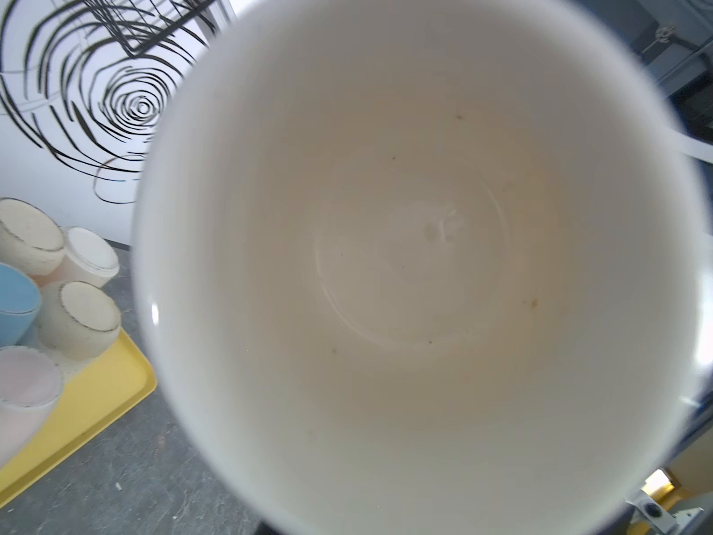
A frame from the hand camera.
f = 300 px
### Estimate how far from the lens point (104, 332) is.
312 mm.

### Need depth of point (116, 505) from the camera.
311 mm.

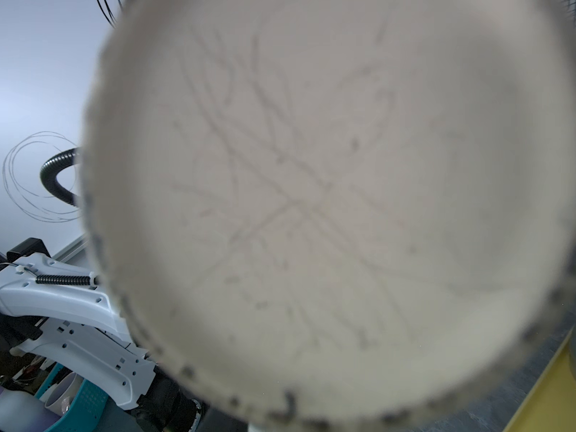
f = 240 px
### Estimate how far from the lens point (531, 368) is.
315 mm.

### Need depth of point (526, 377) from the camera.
311 mm.

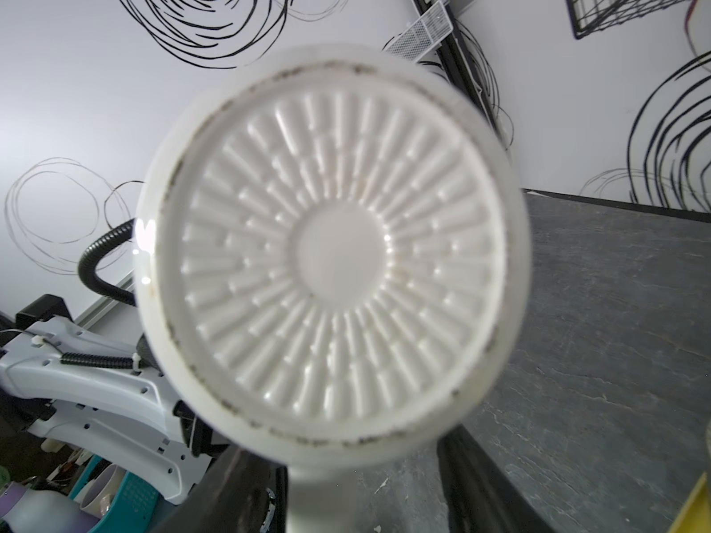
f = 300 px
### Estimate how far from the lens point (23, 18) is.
467 mm.

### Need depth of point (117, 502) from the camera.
583 mm.

